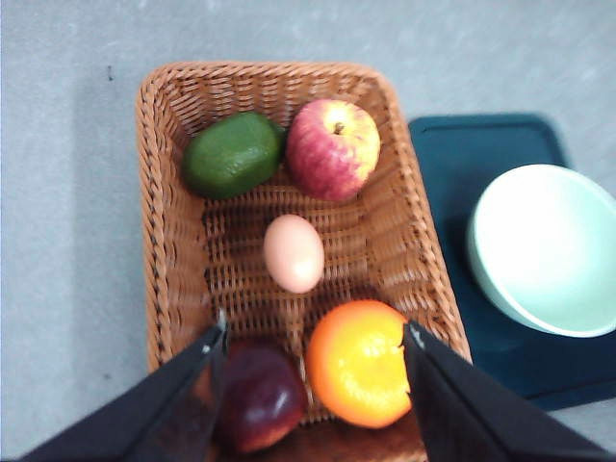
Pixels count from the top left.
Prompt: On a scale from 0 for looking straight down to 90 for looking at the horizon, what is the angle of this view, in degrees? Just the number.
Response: 22

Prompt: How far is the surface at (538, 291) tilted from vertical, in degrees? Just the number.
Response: 65

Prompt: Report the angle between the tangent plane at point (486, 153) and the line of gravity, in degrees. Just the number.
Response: 88

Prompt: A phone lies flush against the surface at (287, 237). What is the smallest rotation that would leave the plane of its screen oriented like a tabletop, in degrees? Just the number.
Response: 22

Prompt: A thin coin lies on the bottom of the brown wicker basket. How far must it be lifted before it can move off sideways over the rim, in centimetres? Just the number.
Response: 5.4

